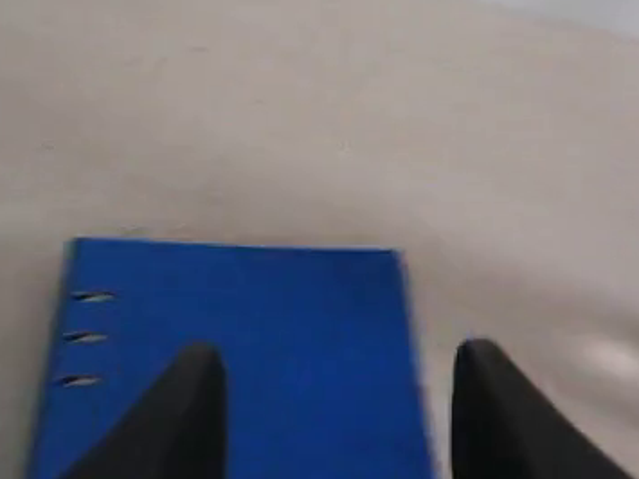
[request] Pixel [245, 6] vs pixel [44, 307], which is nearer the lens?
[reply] pixel [44, 307]
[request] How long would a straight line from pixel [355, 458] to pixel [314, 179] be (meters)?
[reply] 0.178
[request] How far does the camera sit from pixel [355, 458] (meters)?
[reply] 0.350
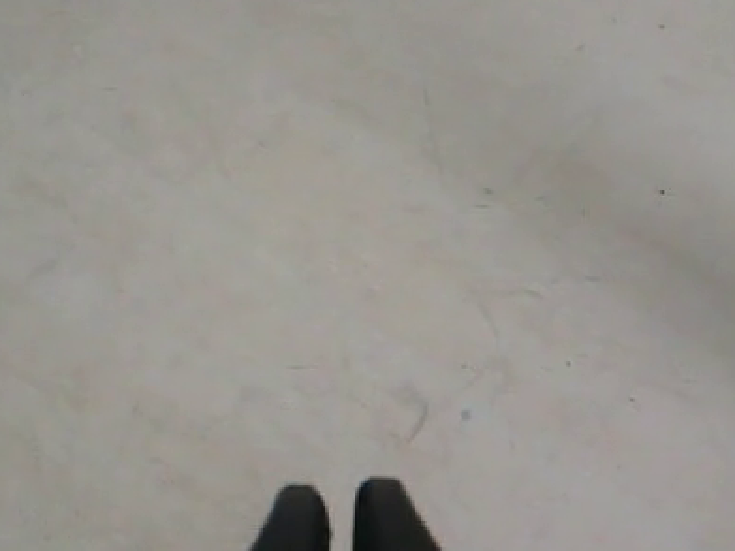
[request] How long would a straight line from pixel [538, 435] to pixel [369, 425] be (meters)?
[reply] 0.075
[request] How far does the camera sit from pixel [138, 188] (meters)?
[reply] 0.460
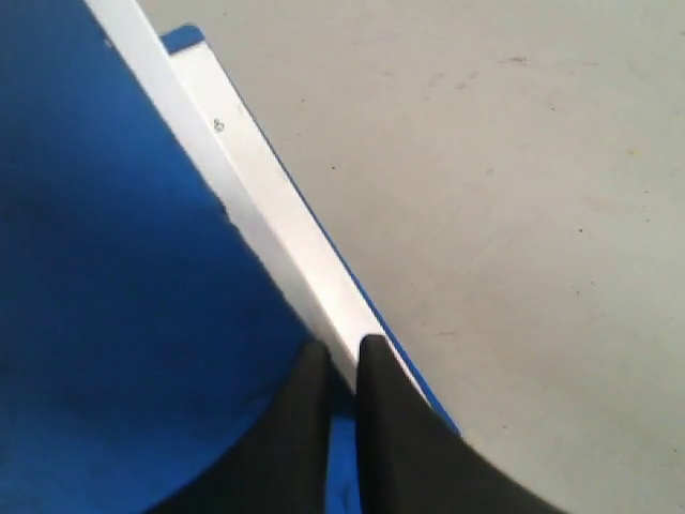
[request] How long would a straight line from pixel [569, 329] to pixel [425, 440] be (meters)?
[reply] 0.151
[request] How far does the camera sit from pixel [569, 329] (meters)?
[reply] 0.206
